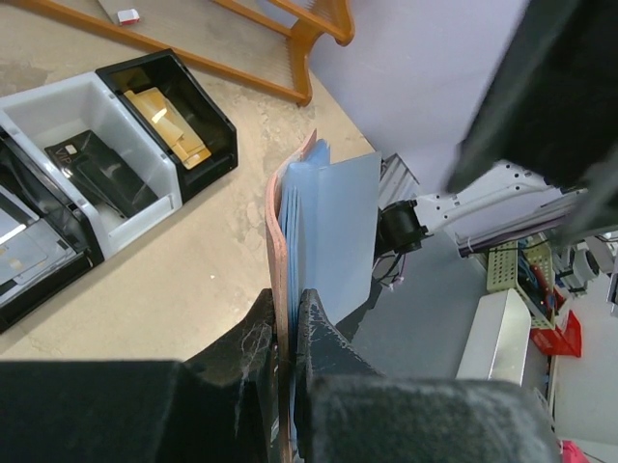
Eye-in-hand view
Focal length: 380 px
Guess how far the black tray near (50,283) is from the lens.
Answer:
Approximately 37.3 cm.
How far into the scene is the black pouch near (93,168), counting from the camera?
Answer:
Approximately 45.7 cm.
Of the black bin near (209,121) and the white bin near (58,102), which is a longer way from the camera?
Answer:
The black bin.
